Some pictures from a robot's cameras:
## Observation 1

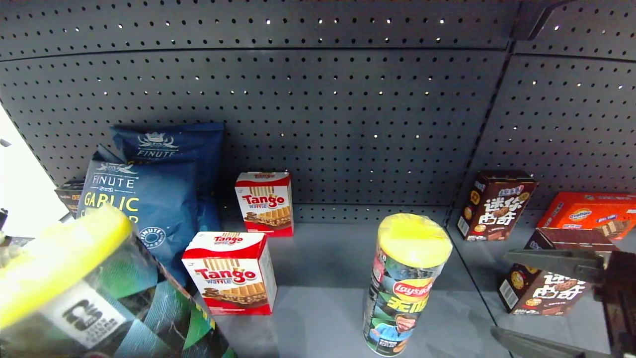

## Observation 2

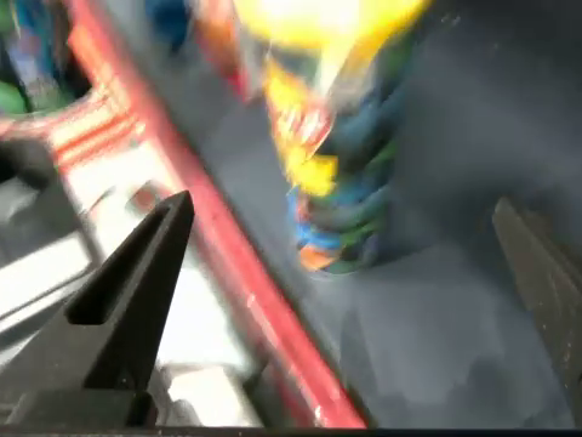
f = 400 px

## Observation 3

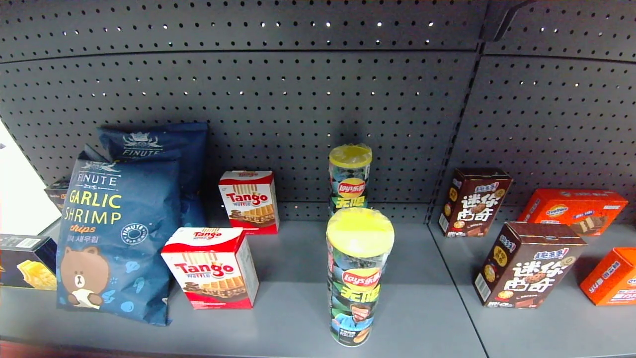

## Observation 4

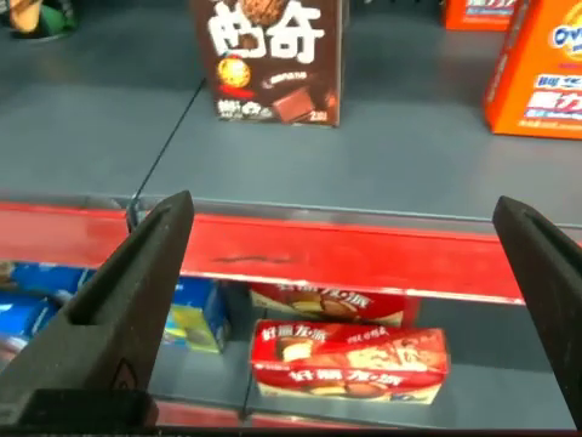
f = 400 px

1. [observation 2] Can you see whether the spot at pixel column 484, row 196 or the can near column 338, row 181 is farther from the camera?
the spot at pixel column 484, row 196
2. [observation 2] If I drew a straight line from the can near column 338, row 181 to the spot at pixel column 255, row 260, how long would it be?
about 14 cm
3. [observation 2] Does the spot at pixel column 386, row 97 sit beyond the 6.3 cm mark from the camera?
yes
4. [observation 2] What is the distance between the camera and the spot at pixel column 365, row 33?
about 13 cm
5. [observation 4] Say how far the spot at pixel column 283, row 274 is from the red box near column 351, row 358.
about 28 cm
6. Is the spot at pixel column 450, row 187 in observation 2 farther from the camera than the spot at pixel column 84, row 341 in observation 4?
yes
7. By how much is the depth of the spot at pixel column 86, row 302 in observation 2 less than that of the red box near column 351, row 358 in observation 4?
39 cm
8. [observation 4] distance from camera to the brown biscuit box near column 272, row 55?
about 26 cm
